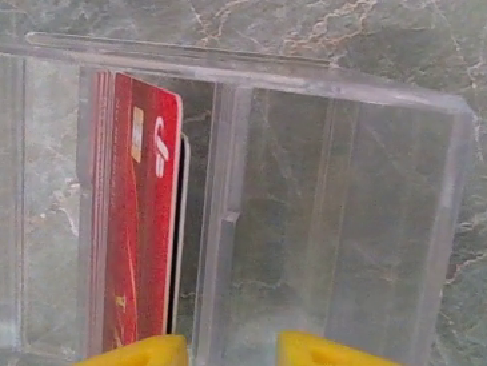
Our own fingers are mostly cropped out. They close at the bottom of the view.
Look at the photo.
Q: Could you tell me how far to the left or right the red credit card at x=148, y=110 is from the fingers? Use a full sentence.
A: Laterally, the red credit card at x=148, y=110 lies away from the gripper tips by 19 millimetres left.
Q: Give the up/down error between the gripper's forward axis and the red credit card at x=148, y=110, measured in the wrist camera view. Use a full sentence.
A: In the wrist view, the vertical jog that puts the tool tip in line with the red credit card at x=148, y=110 is 28 millimetres up.
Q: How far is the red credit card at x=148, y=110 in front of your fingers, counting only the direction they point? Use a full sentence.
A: The red credit card at x=148, y=110 lies ahead of the gripper tips, along the gripper axis, by 49 millimetres.
